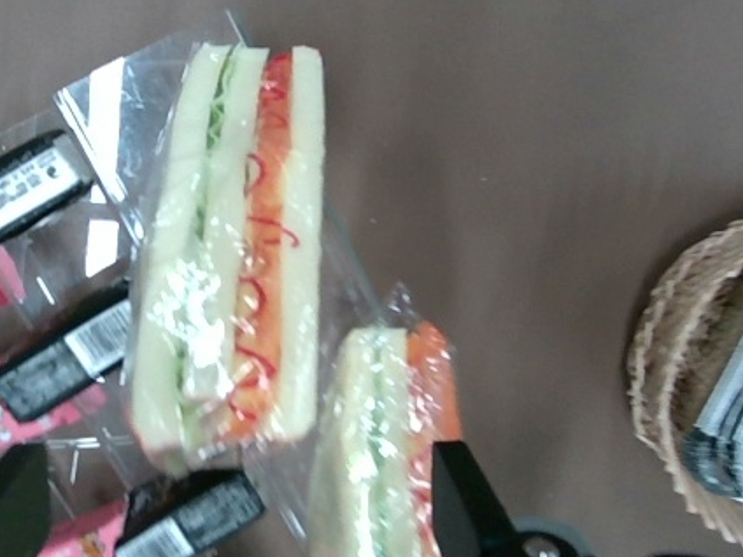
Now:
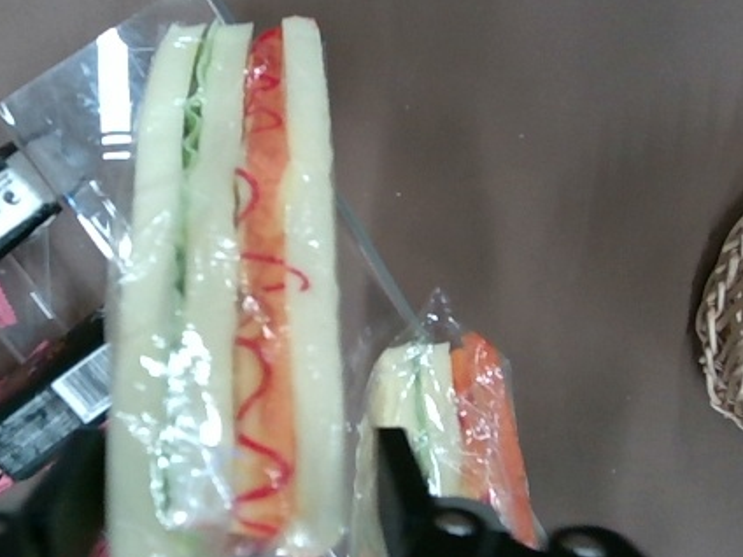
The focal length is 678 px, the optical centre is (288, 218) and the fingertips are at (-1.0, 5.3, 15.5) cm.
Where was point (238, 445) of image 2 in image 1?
[235, 350]
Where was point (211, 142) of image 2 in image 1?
[229, 133]
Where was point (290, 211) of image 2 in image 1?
[288, 188]
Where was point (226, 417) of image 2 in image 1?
[229, 328]
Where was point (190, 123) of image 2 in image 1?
[214, 117]
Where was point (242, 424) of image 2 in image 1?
[240, 337]
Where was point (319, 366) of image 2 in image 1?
[302, 300]
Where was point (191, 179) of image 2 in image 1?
[213, 157]
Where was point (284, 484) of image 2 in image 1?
[269, 379]
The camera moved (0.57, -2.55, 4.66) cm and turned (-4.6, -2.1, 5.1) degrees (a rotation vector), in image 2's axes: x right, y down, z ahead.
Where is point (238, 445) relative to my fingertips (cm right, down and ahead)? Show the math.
Same point in image 1: (235, 350)
Lens distortion: small
With the camera's turn undone = (235, 350) rotated by (4.6, 2.1, -5.1) degrees = (270, 297)
Parallax in y = 297 - 445 = -148 px
Pixels from centre = 297 - 218 = 79 px
Depth = (focal length * move down - pixels from centre * move ahead) / parallax = (678 * (-2.55) - 79 * 4.66) / (-148) = (-1728.9 - 368.14) / (-148) = -2097.04 / (-148) = 14.2 cm
Right of the camera = (x - centre x) * depth / focal length = (238 - 288) * 14.2 / 678 = -1.0 cm
Down from the camera = (y - centre y) * depth / focal length = (445 - 218) * 14.2 / 678 = 4.8 cm
From the fingertips = (right, down, depth) - fingertips = (-1.0, 4.8, 14.2) - (-1.0, 5.3, 15.5) = (0.0, -0.5, -1.3) cm
Between the fingers? yes
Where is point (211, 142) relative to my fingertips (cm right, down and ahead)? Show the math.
Same point in image 1: (229, 133)
Lens distortion: small
With the camera's turn undone = (229, 133) rotated by (4.6, 2.1, -5.1) degrees = (244, 82)
Parallax in y = 82 - 142 = -60 px
Pixels from centre = 82 - 218 = -136 px
Depth = (focal length * move down - pixels from centre * move ahead) / parallax = (678 * (-2.55) - (-136) * 4.66) / (-60) = (-1728.9 - (-633.76)) / (-60) = -1095.14 / (-60) = 18.3 cm
Right of the camera = (x - centre x) * depth / focal length = (211 - 288) * 18.3 / 678 = -2.1 cm
Down from the camera = (y - centre y) * depth / focal length = (142 - 218) * 18.3 / 678 = -2.1 cm
From the fingertips = (right, down, depth) - fingertips = (-2.1, -2.1, 18.3) - (-1.0, 5.3, 15.5) = (-1.1, -7.4, 2.8) cm
Between the fingers? no
